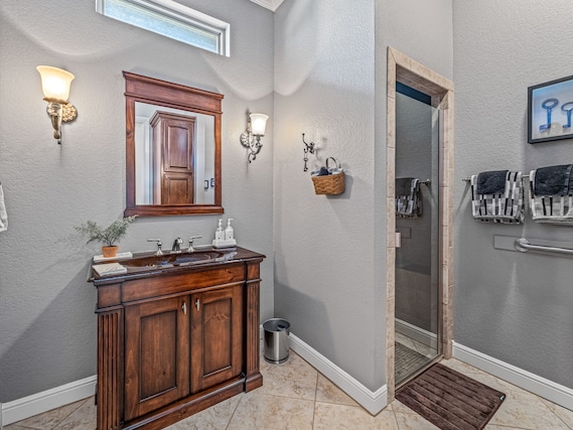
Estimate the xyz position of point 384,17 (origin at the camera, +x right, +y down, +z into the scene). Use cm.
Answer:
(61, -123, 174)

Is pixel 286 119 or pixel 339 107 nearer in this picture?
pixel 339 107

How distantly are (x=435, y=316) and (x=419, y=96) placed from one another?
1.84 m

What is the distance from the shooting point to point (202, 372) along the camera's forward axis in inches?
70.3

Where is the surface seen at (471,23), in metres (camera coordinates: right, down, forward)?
(1.44, -1.49, 2.17)

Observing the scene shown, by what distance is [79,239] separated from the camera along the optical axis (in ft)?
6.04

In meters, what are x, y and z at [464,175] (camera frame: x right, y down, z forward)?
(1.43, -0.31, 2.23)

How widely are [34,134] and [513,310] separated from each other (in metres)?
3.37

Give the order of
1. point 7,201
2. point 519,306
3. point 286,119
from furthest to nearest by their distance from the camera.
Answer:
point 286,119, point 519,306, point 7,201

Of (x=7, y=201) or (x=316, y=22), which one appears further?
(x=316, y=22)

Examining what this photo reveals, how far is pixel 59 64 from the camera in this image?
176 centimetres

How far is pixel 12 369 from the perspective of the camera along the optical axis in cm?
167

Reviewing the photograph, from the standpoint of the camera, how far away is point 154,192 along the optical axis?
2.08 metres

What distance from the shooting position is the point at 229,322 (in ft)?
6.17

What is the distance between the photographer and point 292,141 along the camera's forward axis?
244cm

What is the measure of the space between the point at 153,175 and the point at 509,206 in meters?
2.51

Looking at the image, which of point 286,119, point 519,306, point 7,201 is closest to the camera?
point 7,201

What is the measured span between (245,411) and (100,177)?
5.88 ft

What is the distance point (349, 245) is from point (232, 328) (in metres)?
0.98

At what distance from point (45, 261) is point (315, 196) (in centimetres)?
184

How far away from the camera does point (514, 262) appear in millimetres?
1995

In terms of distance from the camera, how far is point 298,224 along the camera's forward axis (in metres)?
2.40

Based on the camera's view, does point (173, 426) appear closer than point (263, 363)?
Yes
